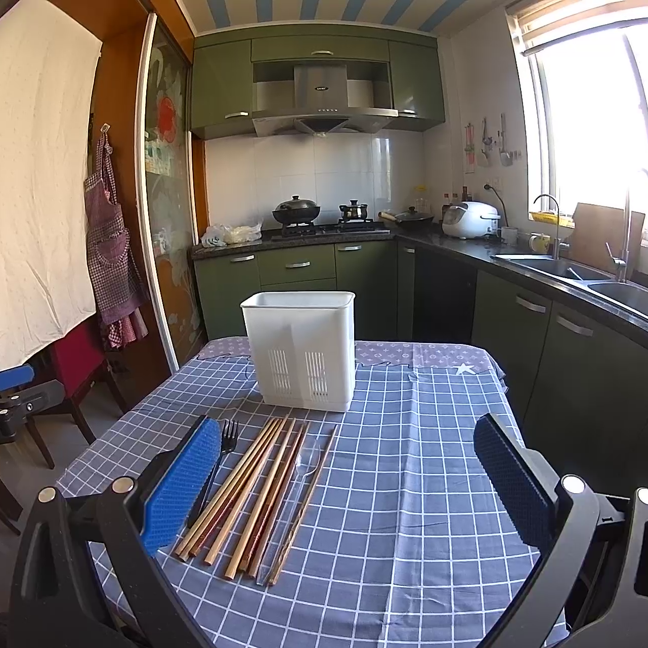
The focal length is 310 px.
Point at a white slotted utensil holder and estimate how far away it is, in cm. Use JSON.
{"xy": [303, 348], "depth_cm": 39.4}
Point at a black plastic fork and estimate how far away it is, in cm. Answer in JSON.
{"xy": [228, 435], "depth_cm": 38.6}
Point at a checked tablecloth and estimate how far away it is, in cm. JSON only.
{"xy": [422, 481], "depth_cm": 30.5}
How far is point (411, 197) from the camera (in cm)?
231.1
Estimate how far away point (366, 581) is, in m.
0.201
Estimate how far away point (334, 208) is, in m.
2.242
